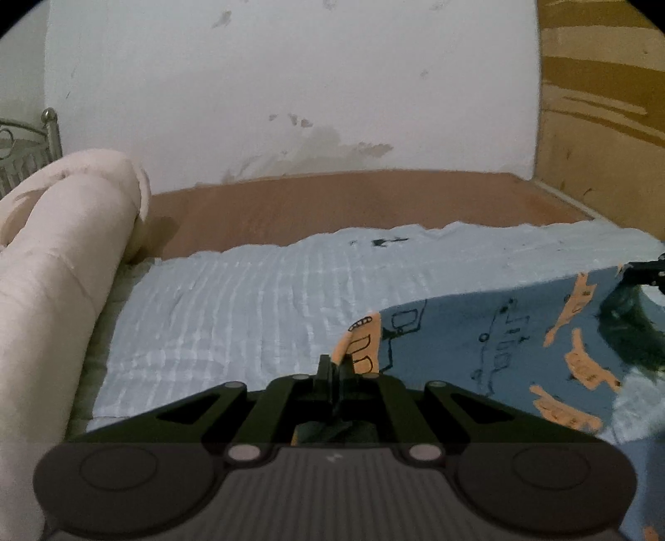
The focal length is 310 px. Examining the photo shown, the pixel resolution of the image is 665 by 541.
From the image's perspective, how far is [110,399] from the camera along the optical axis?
0.780ft

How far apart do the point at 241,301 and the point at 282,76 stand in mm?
998

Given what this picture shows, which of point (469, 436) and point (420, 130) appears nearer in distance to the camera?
point (469, 436)

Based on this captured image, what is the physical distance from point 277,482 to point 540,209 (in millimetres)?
1019

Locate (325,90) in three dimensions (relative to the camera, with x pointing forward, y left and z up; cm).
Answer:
(100.0, 3.6, 73.9)

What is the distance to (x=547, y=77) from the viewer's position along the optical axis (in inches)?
34.88

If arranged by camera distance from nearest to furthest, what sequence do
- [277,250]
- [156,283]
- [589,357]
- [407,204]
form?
[589,357]
[156,283]
[277,250]
[407,204]

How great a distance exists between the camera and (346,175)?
1.082 m

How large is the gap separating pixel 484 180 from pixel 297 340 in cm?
107.2

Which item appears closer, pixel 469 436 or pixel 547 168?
pixel 469 436

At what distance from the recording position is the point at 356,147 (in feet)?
3.722

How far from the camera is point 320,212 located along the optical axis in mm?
771

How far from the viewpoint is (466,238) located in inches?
18.70

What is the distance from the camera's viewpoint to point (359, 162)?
1169 mm

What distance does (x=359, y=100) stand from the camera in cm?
103.0

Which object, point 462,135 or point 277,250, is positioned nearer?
point 277,250

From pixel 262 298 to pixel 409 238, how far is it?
263 mm

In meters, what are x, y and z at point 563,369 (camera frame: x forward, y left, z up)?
(0.235, -0.223, -0.080)

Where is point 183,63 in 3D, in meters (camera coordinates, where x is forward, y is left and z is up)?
(0.860, 0.590, 0.866)

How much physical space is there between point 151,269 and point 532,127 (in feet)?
5.094

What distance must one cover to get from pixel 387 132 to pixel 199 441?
125.2 centimetres

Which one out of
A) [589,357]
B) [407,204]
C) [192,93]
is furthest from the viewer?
[192,93]

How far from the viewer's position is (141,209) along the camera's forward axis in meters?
0.535
